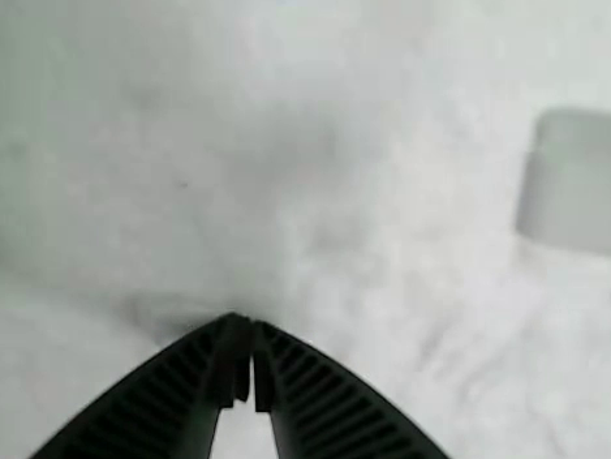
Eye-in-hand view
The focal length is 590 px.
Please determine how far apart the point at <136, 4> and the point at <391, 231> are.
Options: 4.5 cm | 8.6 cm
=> 8.6 cm
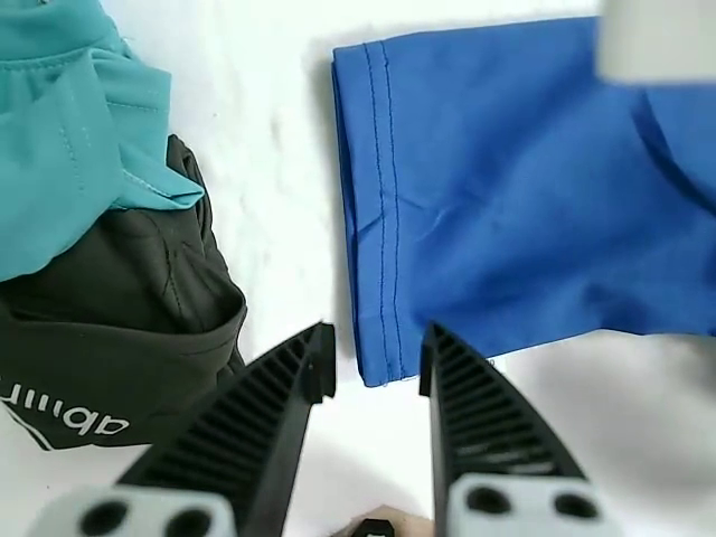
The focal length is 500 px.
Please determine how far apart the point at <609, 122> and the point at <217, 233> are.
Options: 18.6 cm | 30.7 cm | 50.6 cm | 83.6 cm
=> 18.6 cm
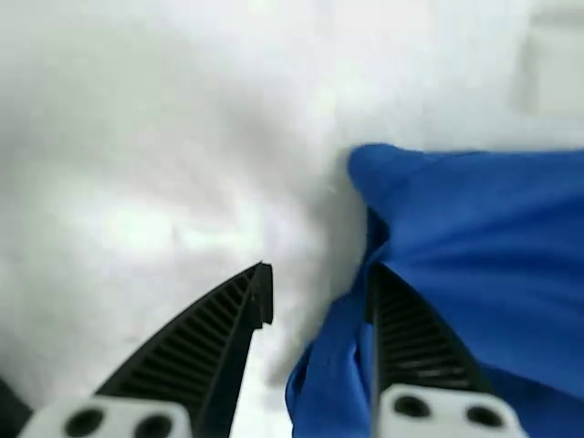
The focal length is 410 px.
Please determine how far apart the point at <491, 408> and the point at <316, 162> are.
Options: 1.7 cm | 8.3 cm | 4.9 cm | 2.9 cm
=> 8.3 cm
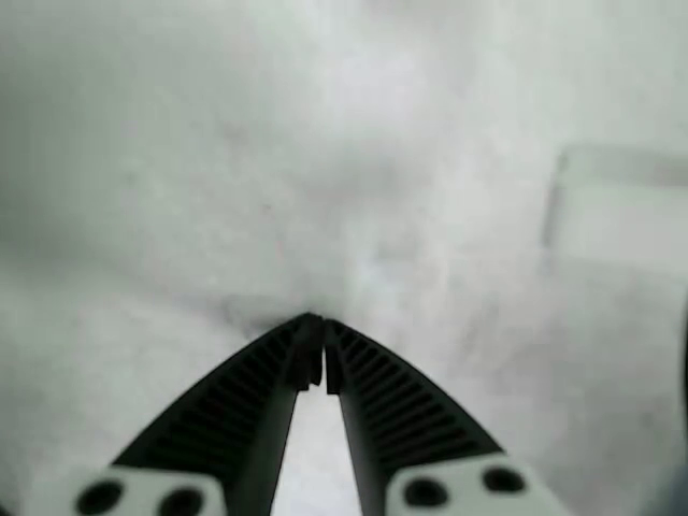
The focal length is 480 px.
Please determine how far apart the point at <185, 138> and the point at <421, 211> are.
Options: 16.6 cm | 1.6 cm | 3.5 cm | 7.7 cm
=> 7.7 cm
